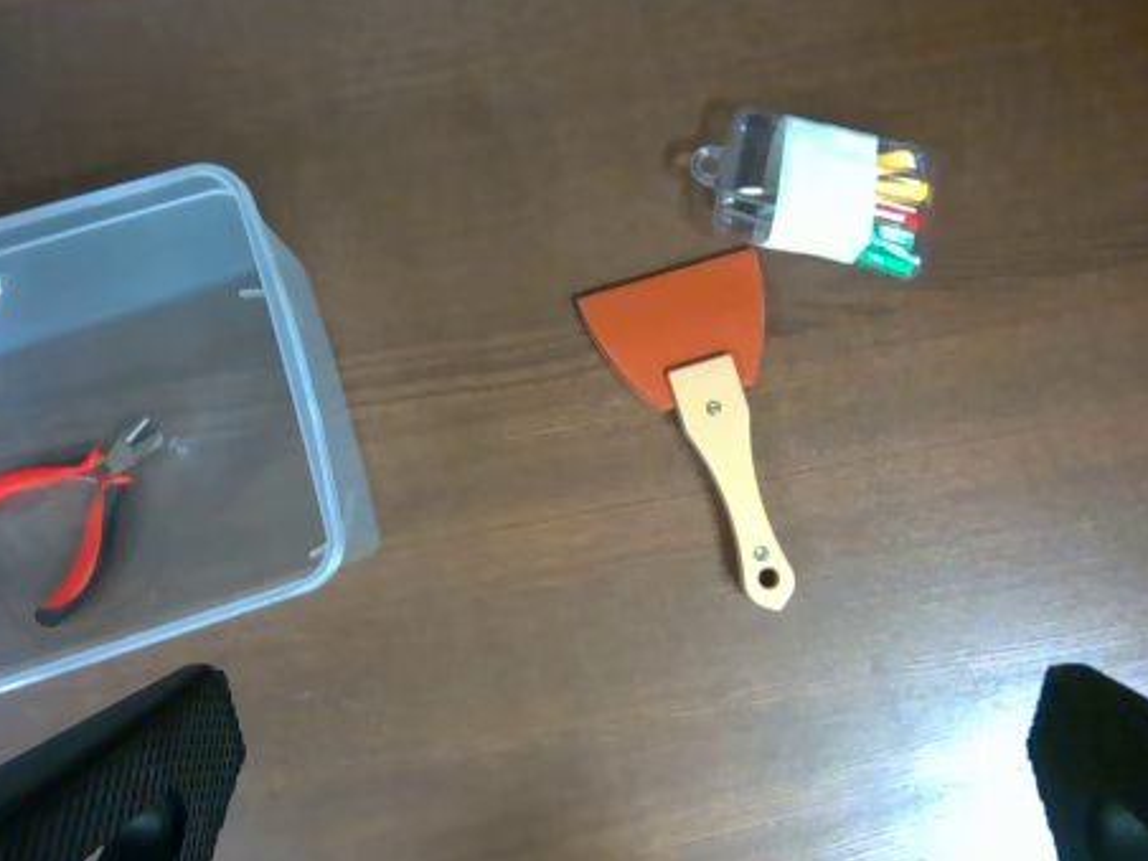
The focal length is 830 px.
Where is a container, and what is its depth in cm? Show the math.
Pixel: (819, 184)
Edges: (691, 161), (926, 214)
Size in the image = √((926 − 691)² + (214 − 161)²) = 241 px
Actual size ≈ 12.7 cm
Depth = focal length × actual size ÷ size in the image = 830 × 12.7 ÷ 241 = 43.7 cm
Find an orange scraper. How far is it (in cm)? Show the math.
Pixel: (676, 321)
Edges: (665, 274), (763, 605)
Size in the image = √((763 − 665)² + (605 − 274)²) = 345 px
Actual size ≈ 17.8 cm
Depth = focal length × actual size ÷ size in the image = 830 × 17.8 ÷ 345 = 42.8 cm
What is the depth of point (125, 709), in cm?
8.0
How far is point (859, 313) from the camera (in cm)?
44.4
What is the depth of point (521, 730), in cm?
41.1
